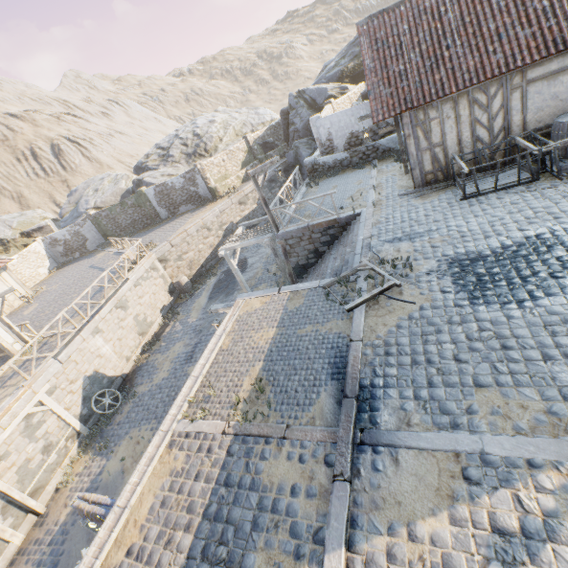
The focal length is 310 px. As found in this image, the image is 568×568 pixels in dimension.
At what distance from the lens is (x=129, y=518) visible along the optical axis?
569cm

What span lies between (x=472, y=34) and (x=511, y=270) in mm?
8135

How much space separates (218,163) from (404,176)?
1772cm

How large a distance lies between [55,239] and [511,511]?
36.4m

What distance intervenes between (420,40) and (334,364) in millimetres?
11229

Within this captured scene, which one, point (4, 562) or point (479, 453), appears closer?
point (479, 453)

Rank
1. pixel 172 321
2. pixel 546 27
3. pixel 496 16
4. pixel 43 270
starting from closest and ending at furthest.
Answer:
pixel 546 27 → pixel 496 16 → pixel 172 321 → pixel 43 270

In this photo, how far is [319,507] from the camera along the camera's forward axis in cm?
468

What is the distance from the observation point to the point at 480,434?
15.2 feet

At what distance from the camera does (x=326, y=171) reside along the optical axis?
18725 millimetres

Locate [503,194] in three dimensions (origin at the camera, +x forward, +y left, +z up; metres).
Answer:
(9.43, -6.64, 2.72)

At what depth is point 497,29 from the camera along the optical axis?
9.35 metres

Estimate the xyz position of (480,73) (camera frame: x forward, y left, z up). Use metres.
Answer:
(9.40, -6.00, 6.47)

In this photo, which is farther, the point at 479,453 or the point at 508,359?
the point at 508,359

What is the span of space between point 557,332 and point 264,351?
587 cm

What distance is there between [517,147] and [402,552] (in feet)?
38.0

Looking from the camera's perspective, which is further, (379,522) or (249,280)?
(249,280)

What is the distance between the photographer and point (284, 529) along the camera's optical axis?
462 centimetres

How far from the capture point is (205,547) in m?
4.83

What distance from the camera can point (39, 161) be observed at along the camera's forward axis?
4920 cm

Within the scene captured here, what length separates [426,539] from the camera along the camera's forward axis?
3.95m

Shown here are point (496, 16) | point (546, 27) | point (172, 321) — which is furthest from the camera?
point (172, 321)

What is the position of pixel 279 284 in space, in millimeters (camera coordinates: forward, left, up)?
(16972, 292, 26)
